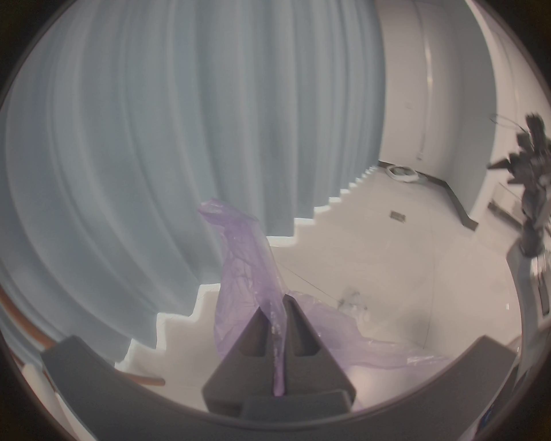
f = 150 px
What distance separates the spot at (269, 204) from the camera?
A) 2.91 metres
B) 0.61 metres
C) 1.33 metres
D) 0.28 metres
B
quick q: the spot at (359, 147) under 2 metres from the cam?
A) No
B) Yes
B
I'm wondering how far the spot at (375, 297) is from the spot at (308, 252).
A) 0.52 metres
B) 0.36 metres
B
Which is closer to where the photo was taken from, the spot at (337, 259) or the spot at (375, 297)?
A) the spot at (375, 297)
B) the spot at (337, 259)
A
